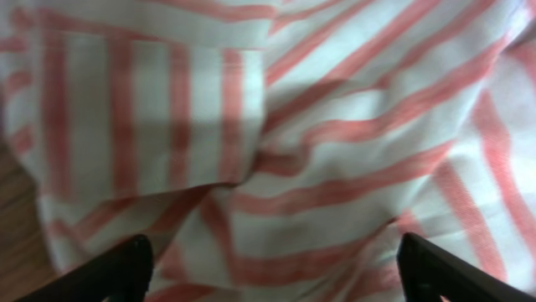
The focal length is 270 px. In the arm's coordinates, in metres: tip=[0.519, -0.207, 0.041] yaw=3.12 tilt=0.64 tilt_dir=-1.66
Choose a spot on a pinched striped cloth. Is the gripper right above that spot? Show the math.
Pinched striped cloth: pixel (272, 132)
Spot straight below the gripper: (267, 246)
Offset right in the picture ~ 0.002 m
Offset up in the picture ~ 0.045 m
Picture right, in the arm's axes = (cos(yaw), sin(yaw)) = (cos(3.12), sin(3.12)) = (-1.000, 0.022)
Picture up, in the arm's axes = (-sin(yaw), cos(yaw)) = (-0.022, -1.000)
Move = offset right * picture right + offset up * picture up = 0.002 * (-1.000, 0.022) + 0.045 * (-0.022, -1.000) = (-0.003, -0.045) m
Target = tip + move = (0.519, -0.207) + (-0.003, -0.045) = (0.516, -0.252) m
Distance to move = sqrt((-0.003)**2 + (-0.045)**2) = 0.045 m
Lined up (within 0.02 m)? 0.045 >= 0.02, so no
